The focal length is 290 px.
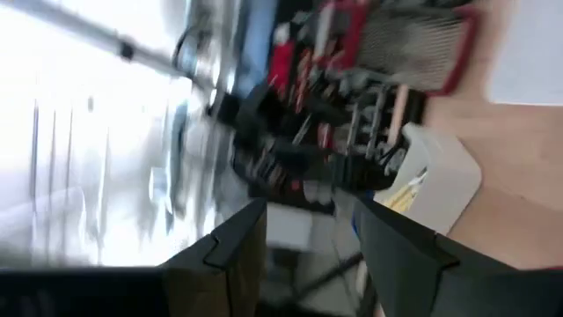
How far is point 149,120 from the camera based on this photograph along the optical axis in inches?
139.62

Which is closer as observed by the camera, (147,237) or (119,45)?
(119,45)

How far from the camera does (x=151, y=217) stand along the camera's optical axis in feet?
13.197

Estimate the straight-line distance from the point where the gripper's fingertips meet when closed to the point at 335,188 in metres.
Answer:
0.542

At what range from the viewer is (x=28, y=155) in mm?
2338

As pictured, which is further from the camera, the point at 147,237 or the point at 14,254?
the point at 147,237

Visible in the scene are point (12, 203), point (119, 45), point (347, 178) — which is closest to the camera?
point (347, 178)

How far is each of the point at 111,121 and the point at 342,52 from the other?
318.4cm

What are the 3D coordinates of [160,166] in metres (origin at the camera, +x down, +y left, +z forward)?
(0.075, 1.697, 3.949)

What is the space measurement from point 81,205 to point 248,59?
2833mm

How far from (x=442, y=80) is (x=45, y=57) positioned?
2.871 meters

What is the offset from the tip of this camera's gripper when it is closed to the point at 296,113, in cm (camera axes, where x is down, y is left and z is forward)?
(-8.8, -1.0, 30.4)

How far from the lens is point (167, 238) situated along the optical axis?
173.62 inches

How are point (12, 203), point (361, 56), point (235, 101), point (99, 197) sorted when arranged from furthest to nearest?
point (99, 197) → point (12, 203) → point (361, 56) → point (235, 101)

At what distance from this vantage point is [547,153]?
0.303 m

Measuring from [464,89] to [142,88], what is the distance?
3498 millimetres

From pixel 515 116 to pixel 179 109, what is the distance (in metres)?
3.983

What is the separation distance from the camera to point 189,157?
443.5 centimetres

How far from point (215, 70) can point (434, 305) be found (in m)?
4.519

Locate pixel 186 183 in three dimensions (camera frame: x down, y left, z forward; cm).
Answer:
(34.9, 151.4, 449.9)

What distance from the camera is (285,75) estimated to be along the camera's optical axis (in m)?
2.189

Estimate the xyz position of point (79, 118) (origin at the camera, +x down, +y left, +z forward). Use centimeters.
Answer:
(-40.7, 192.5, 267.7)

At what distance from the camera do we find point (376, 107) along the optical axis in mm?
2172

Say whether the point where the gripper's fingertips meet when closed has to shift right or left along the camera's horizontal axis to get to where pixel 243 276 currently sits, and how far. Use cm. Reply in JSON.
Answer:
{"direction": "left", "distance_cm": 2.0}

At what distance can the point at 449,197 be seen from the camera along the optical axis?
40.7 centimetres

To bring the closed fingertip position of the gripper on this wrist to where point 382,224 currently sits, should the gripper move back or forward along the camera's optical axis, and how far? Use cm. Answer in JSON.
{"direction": "back", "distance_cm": 2.7}
